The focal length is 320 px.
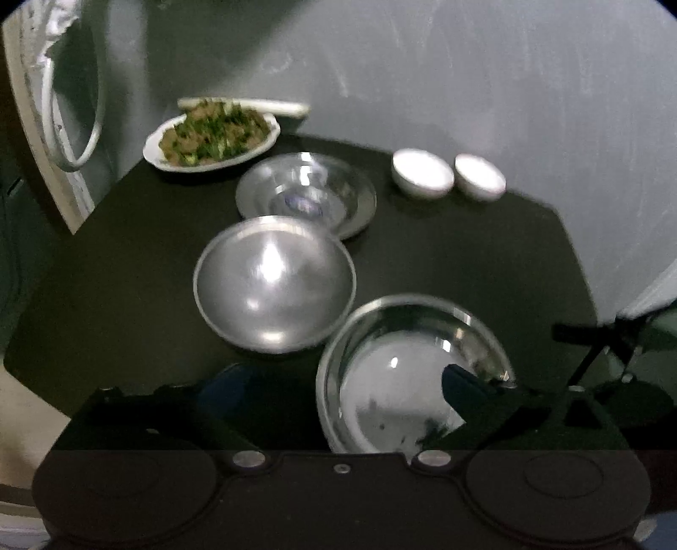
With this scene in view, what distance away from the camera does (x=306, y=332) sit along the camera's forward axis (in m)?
0.243

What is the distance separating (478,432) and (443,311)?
0.604 ft

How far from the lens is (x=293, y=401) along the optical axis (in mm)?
220

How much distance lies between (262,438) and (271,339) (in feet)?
0.250

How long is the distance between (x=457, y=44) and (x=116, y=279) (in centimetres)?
49.4

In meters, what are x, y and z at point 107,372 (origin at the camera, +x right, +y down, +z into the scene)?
(-0.194, 0.067, 0.200)

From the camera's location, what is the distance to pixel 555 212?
45.9cm

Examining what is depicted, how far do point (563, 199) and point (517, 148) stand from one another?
142 millimetres

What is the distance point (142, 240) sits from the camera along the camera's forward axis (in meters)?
0.284

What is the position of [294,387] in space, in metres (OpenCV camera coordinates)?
(-0.037, 0.072, 0.227)

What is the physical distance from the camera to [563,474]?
44 millimetres

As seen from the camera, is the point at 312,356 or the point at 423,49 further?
the point at 423,49

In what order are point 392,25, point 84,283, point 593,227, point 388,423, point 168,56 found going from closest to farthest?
point 388,423 → point 84,283 → point 392,25 → point 168,56 → point 593,227

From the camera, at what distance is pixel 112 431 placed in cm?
5.8

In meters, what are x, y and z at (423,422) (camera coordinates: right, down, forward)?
(0.058, 0.096, 0.213)

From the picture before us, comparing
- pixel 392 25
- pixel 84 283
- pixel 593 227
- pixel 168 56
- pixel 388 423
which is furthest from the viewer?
pixel 593 227

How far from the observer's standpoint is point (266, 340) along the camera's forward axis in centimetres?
23.9

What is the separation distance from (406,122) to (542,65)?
0.769 feet

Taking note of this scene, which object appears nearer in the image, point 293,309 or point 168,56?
point 293,309

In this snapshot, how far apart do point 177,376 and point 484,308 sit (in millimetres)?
290

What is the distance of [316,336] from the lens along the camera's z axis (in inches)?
9.16

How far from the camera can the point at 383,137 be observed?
1.465 feet

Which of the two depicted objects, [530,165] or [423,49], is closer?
[423,49]
